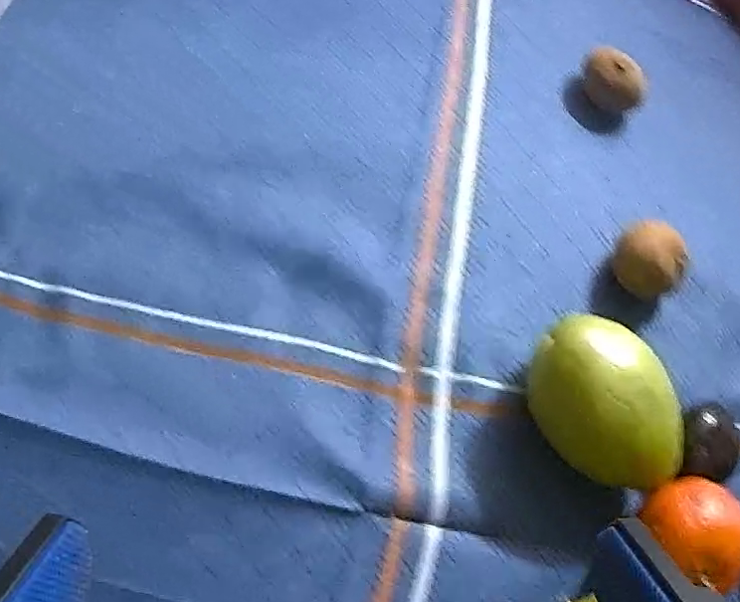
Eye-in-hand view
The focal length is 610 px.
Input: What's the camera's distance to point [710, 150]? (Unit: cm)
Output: About 22.4 cm from the camera.
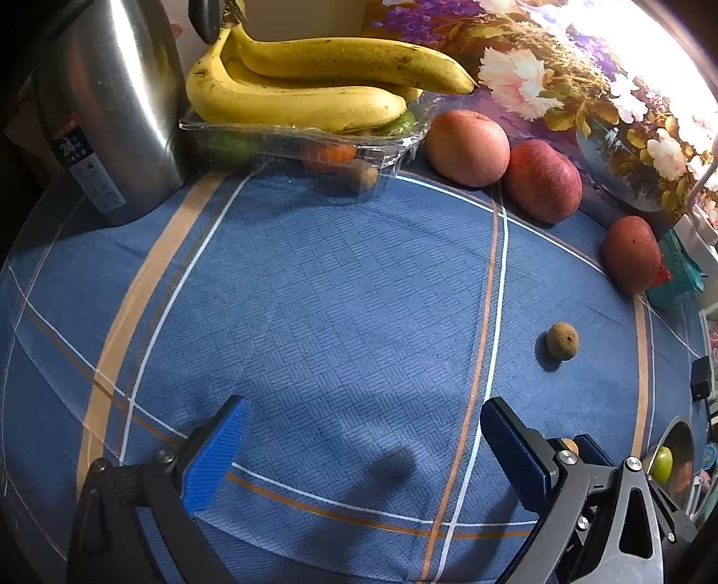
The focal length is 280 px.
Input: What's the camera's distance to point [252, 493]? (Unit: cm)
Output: About 11.5 cm from the camera.
